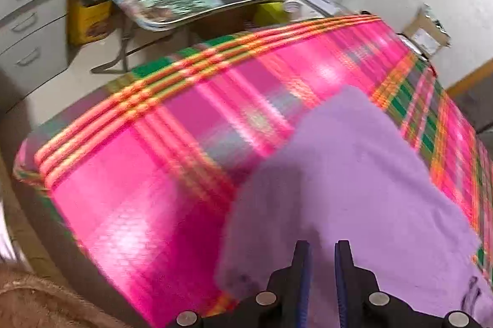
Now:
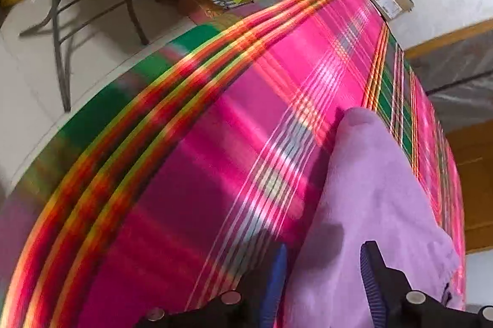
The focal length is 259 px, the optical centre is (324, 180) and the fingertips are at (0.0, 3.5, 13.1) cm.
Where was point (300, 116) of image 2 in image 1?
[294, 90]
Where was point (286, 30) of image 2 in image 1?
[291, 42]
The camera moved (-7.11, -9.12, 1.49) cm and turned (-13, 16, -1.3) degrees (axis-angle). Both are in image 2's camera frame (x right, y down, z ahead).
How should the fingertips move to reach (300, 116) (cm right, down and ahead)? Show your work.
Match in image 1: (294, 90)
Lens distortion: small
With the camera's turn undone = (294, 90) rotated by (13, -16, 1.3) degrees = (210, 4)
Shift in y = 4 - 116 = -112 px
Pixels from centre = 4 - 180 = -176 px
Depth = (focal length * move down - pixels from centre * move ahead) / shift = (259 * (-9.12) - (-176) * 1.49) / (-112) = (-2362.08 - (-262.24)) / (-112) = -2099.84 / (-112) = 18.7 cm
Right of the camera: about -1.8 cm
Down from the camera: about -4.8 cm
Offset = (right, down, depth) - fingertips = (-1.8, -4.8, 18.7) - (0.0, 3.5, 13.1) = (-1.8, -8.3, 5.6) cm
Between the fingers? no
